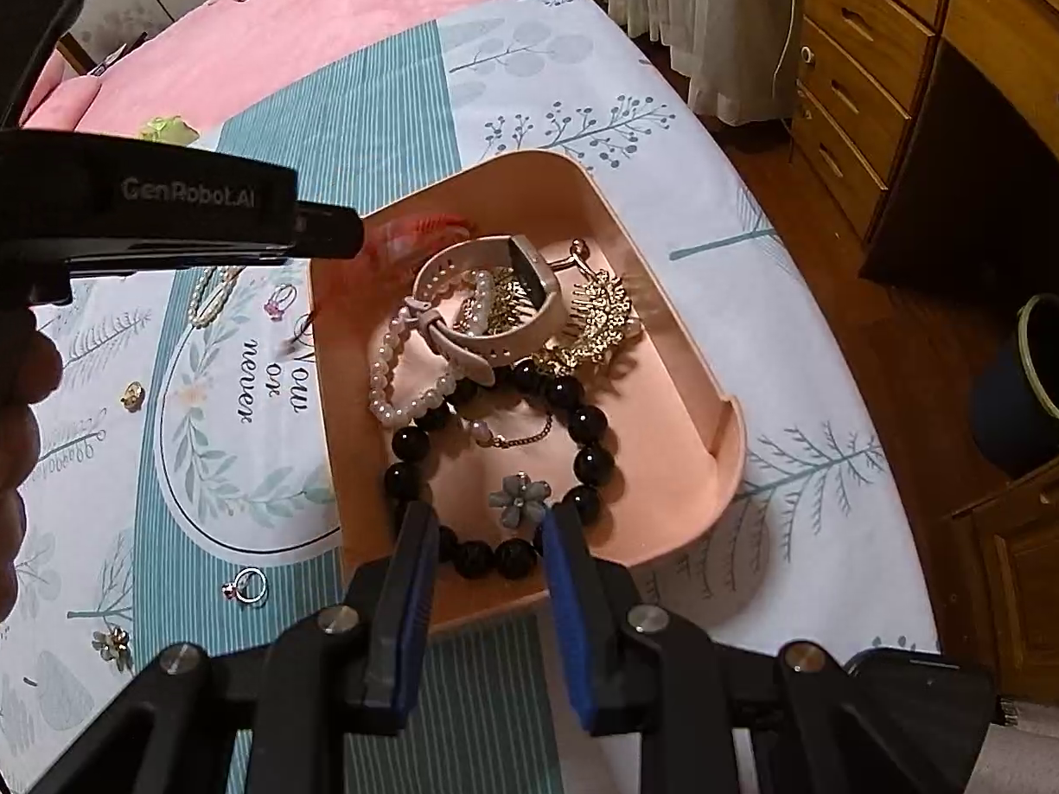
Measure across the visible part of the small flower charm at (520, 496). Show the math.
Actual span ≈ 2.1 cm
Edges: (507, 528), (529, 477)
Span in the image = √((529 - 507)² + (528 - 477)²) = 56 px
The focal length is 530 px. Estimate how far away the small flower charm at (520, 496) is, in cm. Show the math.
Distance from the camera = focal length · actual span / span in the image = 530 · 2.1 / 56 = 19.9 cm
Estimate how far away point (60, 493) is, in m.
0.29
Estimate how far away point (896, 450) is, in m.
0.71
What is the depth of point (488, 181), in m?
0.23
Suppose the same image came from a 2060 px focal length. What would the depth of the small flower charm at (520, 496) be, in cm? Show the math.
Distance from the camera = focal length · actual span / span in the image = 2060 · 2.1 / 56 = 77.2 cm
